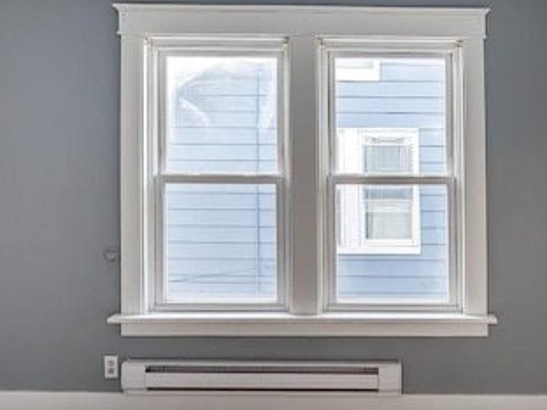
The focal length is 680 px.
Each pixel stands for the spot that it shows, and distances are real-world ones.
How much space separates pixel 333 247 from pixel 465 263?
68cm

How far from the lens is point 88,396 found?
11.7 ft

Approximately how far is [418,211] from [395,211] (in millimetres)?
121

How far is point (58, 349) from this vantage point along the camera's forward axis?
3558mm

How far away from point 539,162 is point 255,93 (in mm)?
1523

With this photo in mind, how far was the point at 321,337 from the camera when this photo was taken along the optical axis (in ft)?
11.8

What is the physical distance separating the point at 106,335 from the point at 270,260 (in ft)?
3.17

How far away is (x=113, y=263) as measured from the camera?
3569 mm

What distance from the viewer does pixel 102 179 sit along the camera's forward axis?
3567 mm

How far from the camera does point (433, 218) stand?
373cm

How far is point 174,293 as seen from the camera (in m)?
3.69

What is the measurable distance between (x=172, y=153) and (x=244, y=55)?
651 millimetres

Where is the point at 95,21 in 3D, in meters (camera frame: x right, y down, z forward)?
(-0.94, -0.96, 3.57)

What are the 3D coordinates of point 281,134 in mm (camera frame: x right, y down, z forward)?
(38, -378, 3681)

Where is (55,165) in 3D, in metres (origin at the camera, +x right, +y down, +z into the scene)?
(-1.16, -0.21, 3.56)

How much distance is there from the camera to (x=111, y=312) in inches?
141

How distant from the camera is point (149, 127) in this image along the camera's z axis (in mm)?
3621

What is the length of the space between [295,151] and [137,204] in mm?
872
